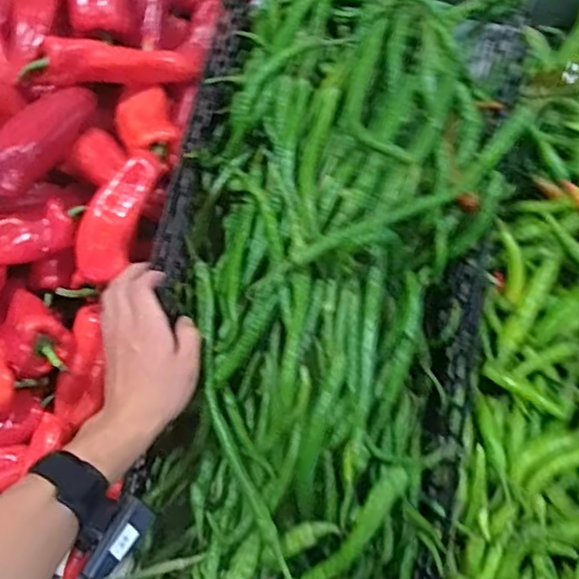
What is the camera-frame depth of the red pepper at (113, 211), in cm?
62.6
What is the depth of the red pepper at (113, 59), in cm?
64.4
